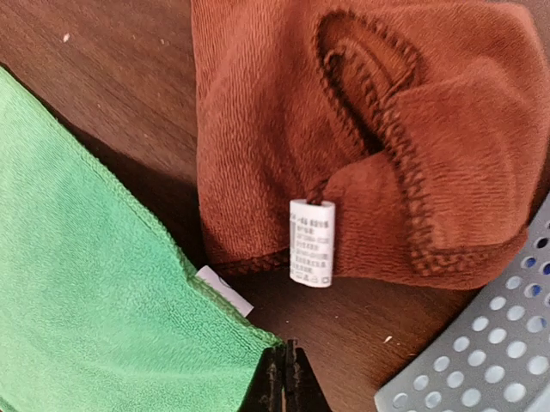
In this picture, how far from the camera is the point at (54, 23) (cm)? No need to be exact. Approx. 13 cm
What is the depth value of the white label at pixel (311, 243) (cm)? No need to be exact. Approx. 8 cm
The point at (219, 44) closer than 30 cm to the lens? Yep
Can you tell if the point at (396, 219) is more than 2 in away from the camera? Yep
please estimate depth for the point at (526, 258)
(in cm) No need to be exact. Approx. 12 cm
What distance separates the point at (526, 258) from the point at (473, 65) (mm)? Approx. 111 mm
